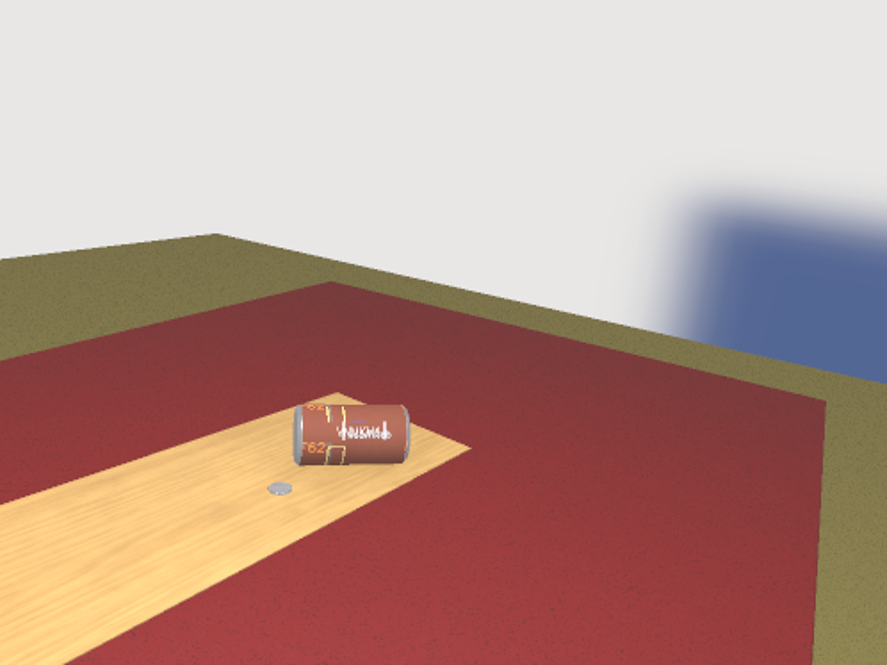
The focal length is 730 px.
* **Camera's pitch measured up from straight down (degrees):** 73
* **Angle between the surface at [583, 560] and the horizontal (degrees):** 0
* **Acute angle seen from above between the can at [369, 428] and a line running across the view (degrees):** 15
